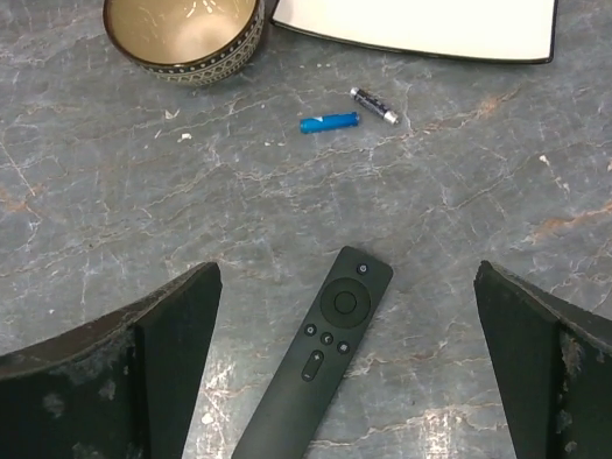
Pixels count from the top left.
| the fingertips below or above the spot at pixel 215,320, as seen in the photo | above |
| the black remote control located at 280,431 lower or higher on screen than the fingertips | lower |
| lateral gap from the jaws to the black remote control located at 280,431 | left 4 cm |
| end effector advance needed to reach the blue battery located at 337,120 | 19 cm |
